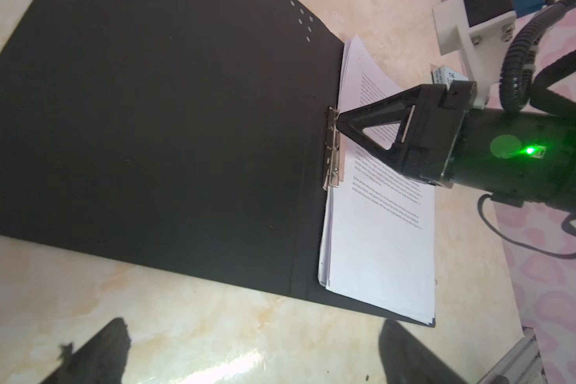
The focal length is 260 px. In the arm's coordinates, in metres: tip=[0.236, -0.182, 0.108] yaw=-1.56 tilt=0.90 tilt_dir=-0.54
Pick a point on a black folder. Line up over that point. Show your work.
Black folder: pixel (133, 143)
Going straight down, the gripper lands at: (164, 302)
Error right in the image ≈ -0.030 m
Error up in the image ≈ 0.097 m
Image right, in the arm's axes = (cos(yaw), sin(yaw)) = (cos(-1.56), sin(-1.56)) = (0.011, -1.000)
Image up, in the arm's axes = (-sin(yaw), cos(yaw)) = (1.000, 0.011)
Move = error right × image right + error up × image up = -0.030 × (0.011, -1.000) + 0.097 × (1.000, 0.011) = (0.097, 0.031) m
Target = tip + move = (0.236, -0.182) + (0.097, 0.031) = (0.333, -0.151) m
Distance to move = √(0.097² + 0.031²) = 0.102 m
Lined up before moving (within 0.02 m)? 0.102 ≥ 0.02, so no
